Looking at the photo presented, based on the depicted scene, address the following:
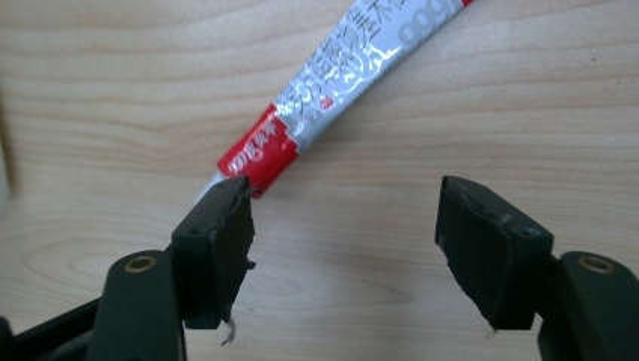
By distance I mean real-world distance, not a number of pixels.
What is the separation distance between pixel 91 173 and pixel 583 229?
0.681 feet

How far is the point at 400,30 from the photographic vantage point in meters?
0.11

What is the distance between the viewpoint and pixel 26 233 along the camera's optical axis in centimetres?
14.6

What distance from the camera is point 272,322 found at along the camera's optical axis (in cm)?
15.0

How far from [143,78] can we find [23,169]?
2.69 inches

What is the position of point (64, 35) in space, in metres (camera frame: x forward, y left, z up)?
(0.126, 0.099, 0.057)

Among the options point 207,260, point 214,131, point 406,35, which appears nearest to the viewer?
point 207,260

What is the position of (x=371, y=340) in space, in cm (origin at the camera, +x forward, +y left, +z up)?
(15.0, -2.5, -7.3)

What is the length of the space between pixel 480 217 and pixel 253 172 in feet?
0.21

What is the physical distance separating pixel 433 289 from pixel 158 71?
14.6 cm

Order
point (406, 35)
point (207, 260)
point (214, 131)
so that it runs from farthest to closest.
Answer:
point (214, 131) > point (406, 35) > point (207, 260)

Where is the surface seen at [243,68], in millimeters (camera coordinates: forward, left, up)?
(126, 29, 44)

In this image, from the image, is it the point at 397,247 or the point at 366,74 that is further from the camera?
the point at 397,247

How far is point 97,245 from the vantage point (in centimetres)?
14.5

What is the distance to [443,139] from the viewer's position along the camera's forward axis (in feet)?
0.42

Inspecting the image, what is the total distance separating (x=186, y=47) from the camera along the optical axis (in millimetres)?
126

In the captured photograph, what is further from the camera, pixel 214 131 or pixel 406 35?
pixel 214 131

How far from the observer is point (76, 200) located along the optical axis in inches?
5.56

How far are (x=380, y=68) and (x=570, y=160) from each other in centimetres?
8.6

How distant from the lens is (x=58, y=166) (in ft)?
0.45

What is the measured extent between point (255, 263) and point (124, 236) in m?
0.06

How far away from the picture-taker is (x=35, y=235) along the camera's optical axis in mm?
146
